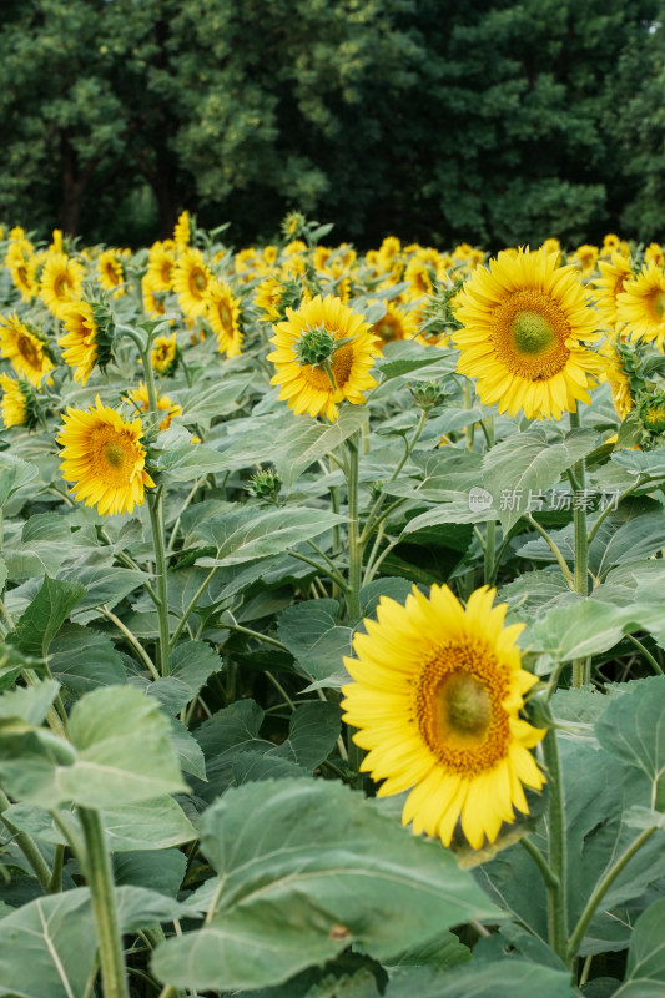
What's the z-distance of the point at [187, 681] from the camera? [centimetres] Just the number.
166.3
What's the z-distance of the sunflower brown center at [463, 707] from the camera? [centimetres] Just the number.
108.6
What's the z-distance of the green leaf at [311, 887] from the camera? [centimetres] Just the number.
97.8
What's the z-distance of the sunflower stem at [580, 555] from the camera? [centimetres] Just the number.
171.9
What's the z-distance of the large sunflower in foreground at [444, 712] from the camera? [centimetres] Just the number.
110.4
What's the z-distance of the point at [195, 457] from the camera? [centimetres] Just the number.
176.3
